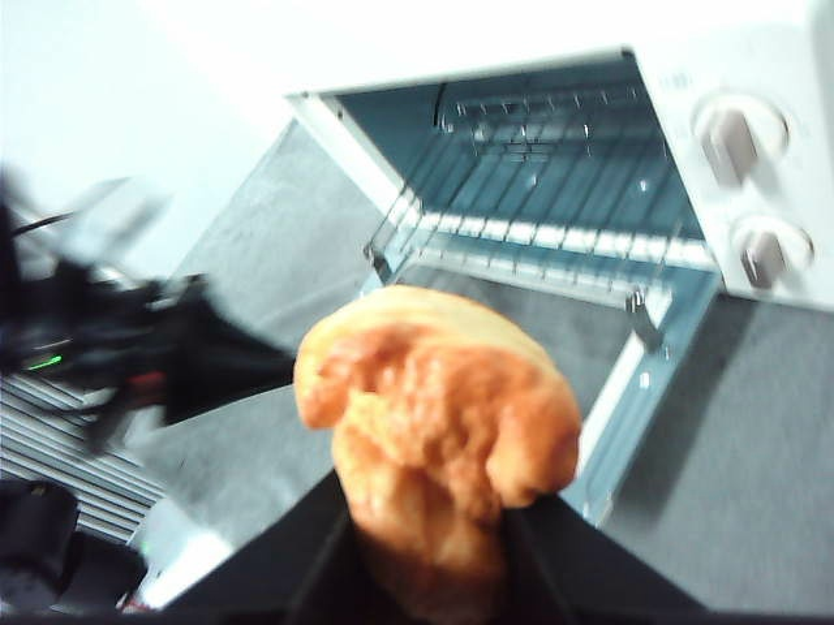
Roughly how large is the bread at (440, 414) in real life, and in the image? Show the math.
Real size ≈ 4.8 cm
Edges: (384, 289), (502, 551)
Apparent size = √((502 - 384)² + (551 - 289)²) = 287 px
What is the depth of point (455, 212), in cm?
50.8
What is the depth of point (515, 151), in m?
0.520
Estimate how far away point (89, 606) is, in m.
0.498
